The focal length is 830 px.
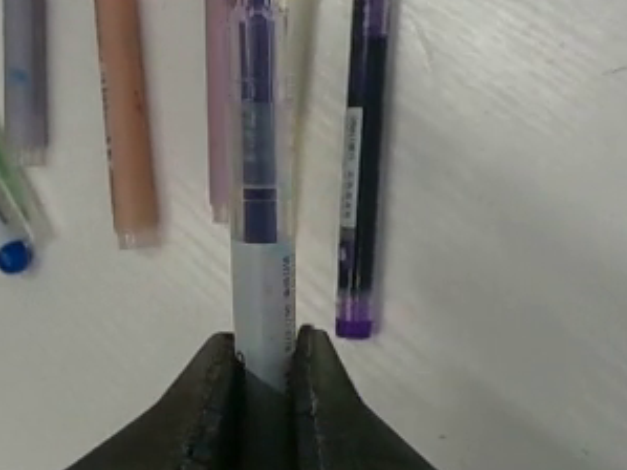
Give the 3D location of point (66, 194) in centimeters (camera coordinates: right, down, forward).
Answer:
(-7.2, -1.2, 24.1)

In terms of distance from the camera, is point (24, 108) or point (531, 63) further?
point (24, 108)

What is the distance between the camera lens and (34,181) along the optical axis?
0.244m

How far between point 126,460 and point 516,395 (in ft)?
0.435

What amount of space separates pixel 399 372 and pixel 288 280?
0.092 meters

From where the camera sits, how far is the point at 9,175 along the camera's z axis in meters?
0.246

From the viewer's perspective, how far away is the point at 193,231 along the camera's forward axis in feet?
0.746

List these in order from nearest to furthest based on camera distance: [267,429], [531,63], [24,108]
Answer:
1. [267,429]
2. [531,63]
3. [24,108]

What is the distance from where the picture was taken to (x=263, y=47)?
4.82 inches

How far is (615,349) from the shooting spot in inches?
7.57

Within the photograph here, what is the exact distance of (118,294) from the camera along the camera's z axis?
236 millimetres

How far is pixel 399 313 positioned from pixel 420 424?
28mm

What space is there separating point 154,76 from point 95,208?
4.2 centimetres

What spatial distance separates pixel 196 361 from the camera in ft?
0.409

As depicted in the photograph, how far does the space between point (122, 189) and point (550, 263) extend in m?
0.115

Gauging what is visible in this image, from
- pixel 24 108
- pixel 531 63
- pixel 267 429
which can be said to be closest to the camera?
pixel 267 429

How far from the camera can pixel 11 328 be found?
24.8 centimetres

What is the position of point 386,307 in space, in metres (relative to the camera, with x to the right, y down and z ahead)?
(0.018, 0.018, 0.210)

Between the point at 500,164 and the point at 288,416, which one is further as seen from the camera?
the point at 500,164

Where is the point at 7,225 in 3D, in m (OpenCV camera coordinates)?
(-0.090, -0.003, 0.243)

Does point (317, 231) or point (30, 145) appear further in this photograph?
point (30, 145)

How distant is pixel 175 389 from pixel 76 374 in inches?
5.50

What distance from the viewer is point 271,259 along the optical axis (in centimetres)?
12.2
